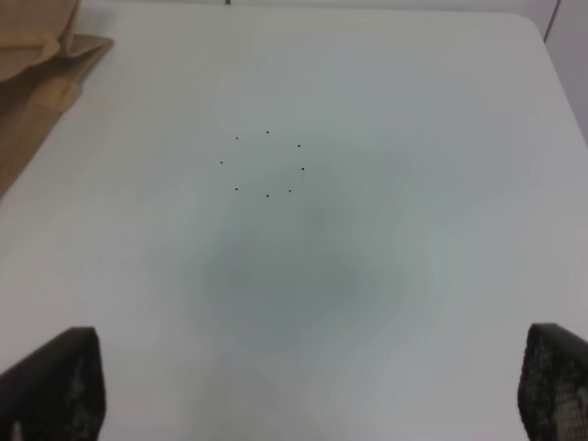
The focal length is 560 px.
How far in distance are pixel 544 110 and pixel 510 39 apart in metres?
0.135

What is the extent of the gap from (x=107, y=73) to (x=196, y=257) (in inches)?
10.50

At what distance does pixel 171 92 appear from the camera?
0.585 m

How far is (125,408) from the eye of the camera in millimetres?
369

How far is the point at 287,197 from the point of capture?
19.54 inches

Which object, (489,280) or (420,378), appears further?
(489,280)

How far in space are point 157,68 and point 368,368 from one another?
0.399 meters

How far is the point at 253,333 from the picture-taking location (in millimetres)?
408

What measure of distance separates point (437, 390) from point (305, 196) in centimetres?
19.9

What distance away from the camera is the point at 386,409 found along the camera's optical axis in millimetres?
376

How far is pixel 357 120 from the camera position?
56.9 cm

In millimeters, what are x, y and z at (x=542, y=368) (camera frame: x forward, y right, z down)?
(108, 47, 28)

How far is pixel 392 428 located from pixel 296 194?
0.215m

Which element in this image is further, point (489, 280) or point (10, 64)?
point (10, 64)

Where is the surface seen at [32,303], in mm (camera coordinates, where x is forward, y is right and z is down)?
(416, -194, 61)

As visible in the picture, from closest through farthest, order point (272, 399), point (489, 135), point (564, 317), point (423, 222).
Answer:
point (272, 399), point (564, 317), point (423, 222), point (489, 135)

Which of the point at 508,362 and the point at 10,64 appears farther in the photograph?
the point at 10,64

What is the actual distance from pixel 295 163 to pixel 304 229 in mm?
80

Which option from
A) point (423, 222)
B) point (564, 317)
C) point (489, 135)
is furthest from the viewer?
point (489, 135)

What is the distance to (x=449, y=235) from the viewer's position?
0.476 m

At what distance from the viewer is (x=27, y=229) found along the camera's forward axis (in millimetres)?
461

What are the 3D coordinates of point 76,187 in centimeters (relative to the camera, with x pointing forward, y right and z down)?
(49.2, -19.1, -2.9)

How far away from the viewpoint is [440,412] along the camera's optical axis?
0.377 metres
